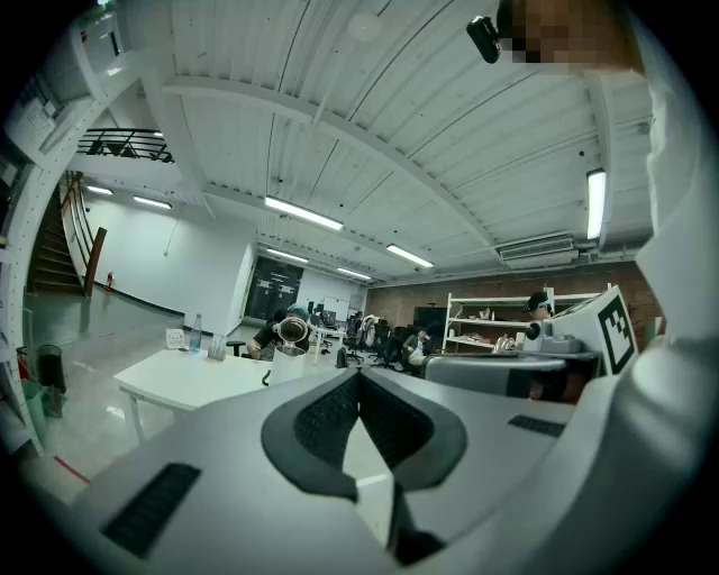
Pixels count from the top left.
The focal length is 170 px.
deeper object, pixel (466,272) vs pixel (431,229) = Pixel (466,272).
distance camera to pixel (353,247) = 4.34 m.
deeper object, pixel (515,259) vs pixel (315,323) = Pixel (315,323).
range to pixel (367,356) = 4.72 m.
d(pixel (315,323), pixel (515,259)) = 4.22 m.
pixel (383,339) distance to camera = 4.51 m.
